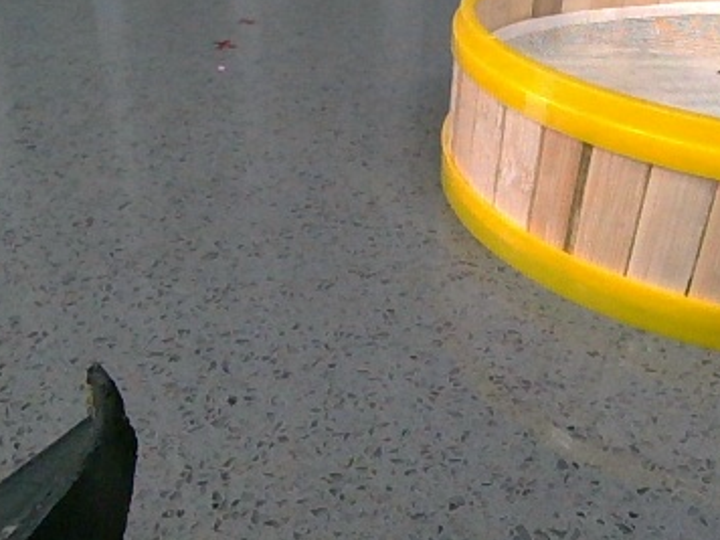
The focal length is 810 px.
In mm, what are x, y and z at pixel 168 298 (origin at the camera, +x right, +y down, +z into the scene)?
(-58, 9, 248)

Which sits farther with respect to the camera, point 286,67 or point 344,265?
point 286,67

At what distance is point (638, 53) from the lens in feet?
1.218

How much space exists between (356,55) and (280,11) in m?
0.103

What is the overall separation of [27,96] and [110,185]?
0.112m

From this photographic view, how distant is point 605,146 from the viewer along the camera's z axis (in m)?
0.221

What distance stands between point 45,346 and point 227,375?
0.053 metres

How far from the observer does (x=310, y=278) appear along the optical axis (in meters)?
0.260

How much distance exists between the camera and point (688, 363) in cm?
22.7

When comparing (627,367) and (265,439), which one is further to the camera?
(627,367)

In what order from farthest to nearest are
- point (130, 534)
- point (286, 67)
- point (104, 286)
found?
point (286, 67)
point (104, 286)
point (130, 534)

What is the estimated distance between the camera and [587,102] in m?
0.222

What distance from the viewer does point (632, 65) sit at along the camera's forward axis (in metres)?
0.362

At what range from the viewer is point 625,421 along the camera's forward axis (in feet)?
0.675

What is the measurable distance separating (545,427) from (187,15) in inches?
16.00

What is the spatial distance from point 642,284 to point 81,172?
215mm

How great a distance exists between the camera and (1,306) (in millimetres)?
244

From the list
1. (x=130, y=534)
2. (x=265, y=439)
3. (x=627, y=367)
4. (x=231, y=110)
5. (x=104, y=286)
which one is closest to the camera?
(x=130, y=534)

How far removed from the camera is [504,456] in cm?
19.4

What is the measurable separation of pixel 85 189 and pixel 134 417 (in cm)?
13.4

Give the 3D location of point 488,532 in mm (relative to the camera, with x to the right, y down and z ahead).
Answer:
(28, 57, 175)

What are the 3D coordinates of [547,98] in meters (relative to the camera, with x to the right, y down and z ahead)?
(0.054, -0.050, 0.231)
